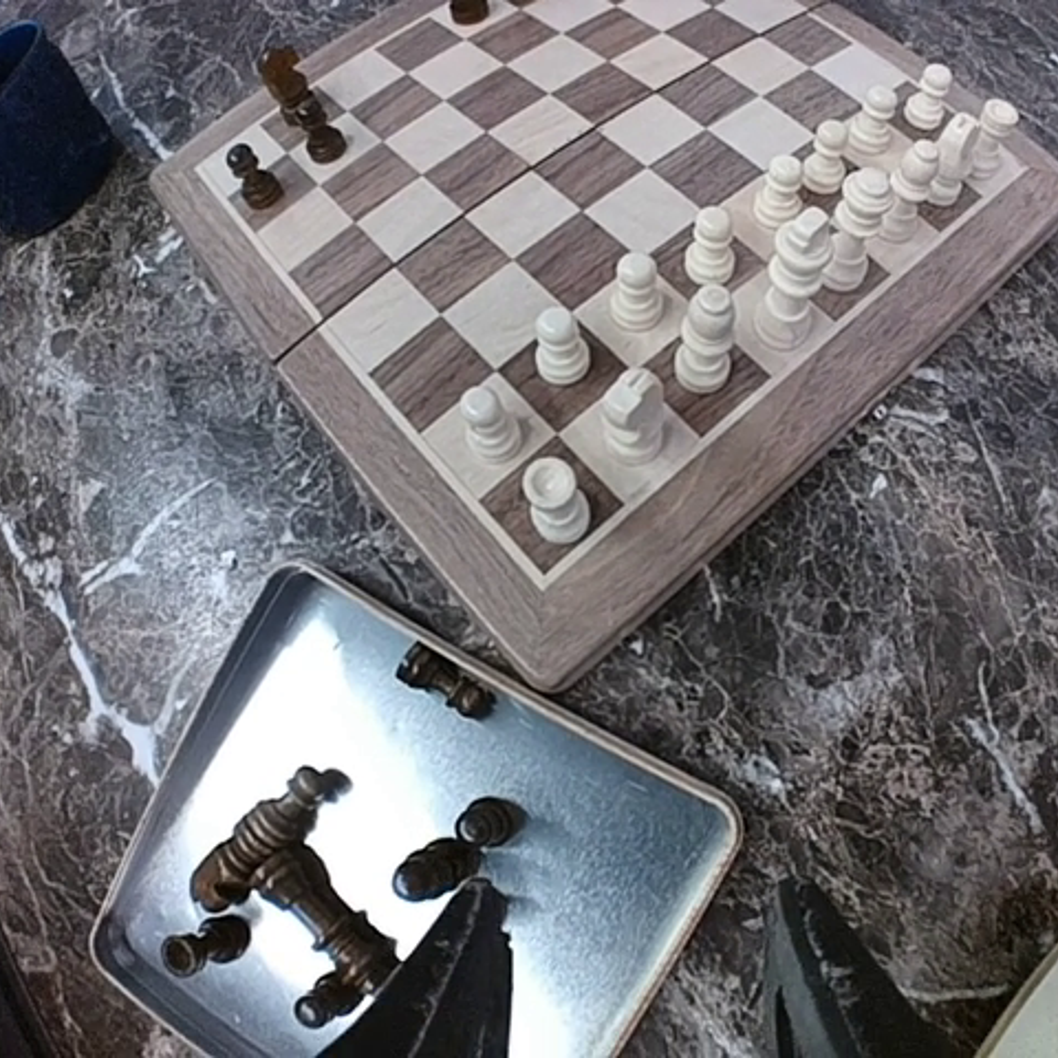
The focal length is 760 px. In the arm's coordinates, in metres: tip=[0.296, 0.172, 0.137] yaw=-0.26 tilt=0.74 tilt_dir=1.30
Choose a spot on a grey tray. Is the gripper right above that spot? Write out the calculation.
Grey tray: at (618, 860)
Going straight down, the gripper lands at: (635, 825)
Gap right in the picture ≈ -0.005 m
Gap up in the picture ≈ -0.011 m
Picture right, in the arm's axes = (cos(yaw), sin(yaw)) = (cos(-0.26), sin(-0.26)) = (0.966, -0.257)
Picture up, in the arm's axes = (-sin(yaw), cos(yaw)) = (0.257, 0.966)
Move = gap right * picture right + gap up * picture up = -0.005 * (0.966, -0.257) + (-0.011) * (0.257, 0.966) = (-0.008, -0.009) m
Target = tip + move = (0.296, 0.172) + (-0.008, -0.009) = (0.288, 0.163) m
Distance to move = sqrt((-0.008)^2 + (-0.009)^2) = 0.012 m
Lined up (within 0.02 m)? 0.012 < 0.02, so yes
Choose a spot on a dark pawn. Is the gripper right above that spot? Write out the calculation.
Dark pawn: at (261, 186)
Going straight down, the gripper lands at: (635, 825)
Gap right in the picture ≈ -0.142 m
Gap up in the picture ≈ 0.220 m
Picture right, in the arm's axes = (cos(yaw), sin(yaw)) = (cos(-0.26), sin(-0.26)) = (0.966, -0.257)
Picture up, in the arm's axes = (-sin(yaw), cos(yaw)) = (0.257, 0.966)
Move = gap right * picture right + gap up * picture up = -0.142 * (0.966, -0.257) + 0.220 * (0.257, 0.966) = (-0.081, 0.249) m
Target = tip + move = (0.296, 0.172) + (-0.081, 0.249) = (0.215, 0.421) m
Distance to move = sqrt((-0.081)^2 + 0.249^2) = 0.262 m
Lined up (within 0.02 m)? 0.262 >= 0.02, so no
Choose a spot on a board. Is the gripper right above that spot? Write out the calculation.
Board: at (534, 144)
Going straight down, the gripper lands at: (635, 825)
Gap right in the picture ≈ -0.037 m
Gap up in the picture ≈ 0.234 m
Picture right, in the arm's axes = (cos(yaw), sin(yaw)) = (cos(-0.26), sin(-0.26)) = (0.966, -0.257)
Picture up, in the arm's axes = (-sin(yaw), cos(yaw)) = (0.257, 0.966)
Move = gap right * picture right + gap up * picture up = -0.037 * (0.966, -0.257) + 0.234 * (0.257, 0.966) = (0.024, 0.236) m
Target = tip + move = (0.296, 0.172) + (0.024, 0.236) = (0.320, 0.408) m
Distance to move = sqrt(0.024^2 + 0.236^2) = 0.237 m
Lined up (within 0.02 m)? 0.237 >= 0.02, so no
